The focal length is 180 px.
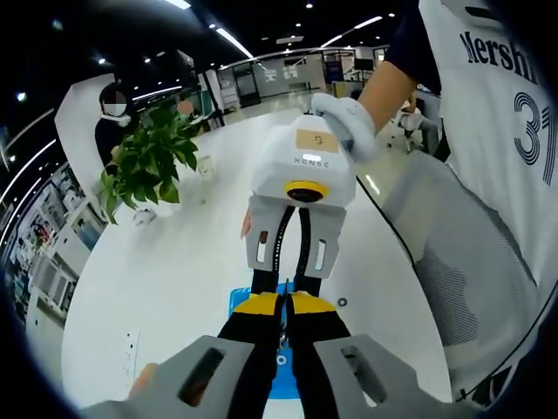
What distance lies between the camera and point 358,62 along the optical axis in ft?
10.346

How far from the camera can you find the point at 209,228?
0.462 m

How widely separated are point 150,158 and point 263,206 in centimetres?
39.5

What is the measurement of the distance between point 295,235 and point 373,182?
160.6 cm

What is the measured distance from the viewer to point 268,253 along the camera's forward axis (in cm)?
15.3

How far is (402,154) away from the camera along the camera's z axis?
194.0 centimetres

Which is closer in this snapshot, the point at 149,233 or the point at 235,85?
the point at 149,233

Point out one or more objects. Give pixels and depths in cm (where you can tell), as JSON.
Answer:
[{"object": "grey mesh office chair", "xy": [458, 271]}, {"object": "leafy green potted plant", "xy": [147, 162], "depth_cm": 36.0}]

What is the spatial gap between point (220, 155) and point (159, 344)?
2.791ft

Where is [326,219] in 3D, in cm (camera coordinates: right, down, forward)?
(3.8, 0.7, 15.4)

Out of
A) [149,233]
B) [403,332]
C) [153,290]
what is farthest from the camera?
[149,233]

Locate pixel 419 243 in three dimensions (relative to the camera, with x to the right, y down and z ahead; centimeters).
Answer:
(28.0, 6.7, 29.4)

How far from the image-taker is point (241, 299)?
25.8 cm

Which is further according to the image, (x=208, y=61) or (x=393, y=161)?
(x=208, y=61)

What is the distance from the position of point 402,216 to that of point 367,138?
0.321m

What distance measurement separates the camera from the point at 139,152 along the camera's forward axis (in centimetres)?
36.7

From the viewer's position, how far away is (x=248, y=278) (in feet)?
1.083

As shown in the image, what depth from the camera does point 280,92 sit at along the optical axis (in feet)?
16.326
